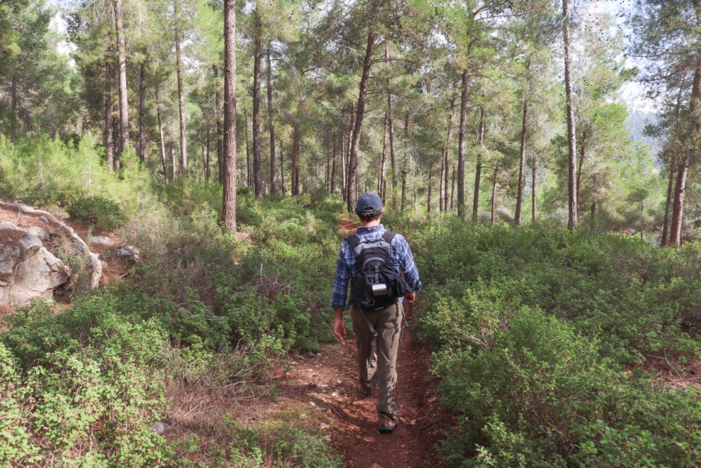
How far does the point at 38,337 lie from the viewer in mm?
3666

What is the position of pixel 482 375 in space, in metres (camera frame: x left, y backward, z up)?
(-1.27, -3.68, -1.36)

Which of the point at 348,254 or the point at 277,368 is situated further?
the point at 277,368

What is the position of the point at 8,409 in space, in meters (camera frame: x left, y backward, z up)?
(2.43, -2.71, -1.24)

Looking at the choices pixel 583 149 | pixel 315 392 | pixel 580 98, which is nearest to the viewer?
pixel 315 392

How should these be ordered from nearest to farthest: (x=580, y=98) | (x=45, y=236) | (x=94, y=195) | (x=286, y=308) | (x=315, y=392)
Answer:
(x=315, y=392)
(x=286, y=308)
(x=45, y=236)
(x=94, y=195)
(x=580, y=98)

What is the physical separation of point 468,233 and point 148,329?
906 centimetres

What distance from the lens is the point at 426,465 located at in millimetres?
3576

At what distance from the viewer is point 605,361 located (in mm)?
3514

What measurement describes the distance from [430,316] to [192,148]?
47.9m

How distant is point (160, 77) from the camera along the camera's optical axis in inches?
921

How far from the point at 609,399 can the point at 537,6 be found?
1440 centimetres

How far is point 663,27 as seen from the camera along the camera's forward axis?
38.0 ft

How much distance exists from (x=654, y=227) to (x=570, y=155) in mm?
29436

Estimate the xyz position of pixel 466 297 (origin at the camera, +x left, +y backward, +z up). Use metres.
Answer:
(-1.73, -5.68, -0.94)

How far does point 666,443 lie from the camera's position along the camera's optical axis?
230cm

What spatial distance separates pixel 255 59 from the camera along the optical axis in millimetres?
16703

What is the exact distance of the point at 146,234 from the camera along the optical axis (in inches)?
332

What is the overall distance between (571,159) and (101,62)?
74.1ft

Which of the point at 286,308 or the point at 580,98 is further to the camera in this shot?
the point at 580,98

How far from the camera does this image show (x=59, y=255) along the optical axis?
689 centimetres

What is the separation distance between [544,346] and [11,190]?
1088cm

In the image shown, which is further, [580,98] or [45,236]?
[580,98]
